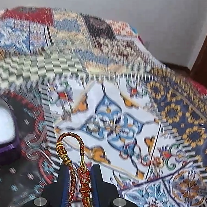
estimated depth of the patchwork quilt at pixel (175, 105) (cm):
31.1
distance from the patchwork quilt at pixel (175, 105) to pixel (105, 173) (cm):
20.1
sensor-to-pixel (153, 76) distance (cm):
38.6
depth at pixel (134, 102) (cm):
31.0
pixel (199, 75) distance from lens (cm):
198.6
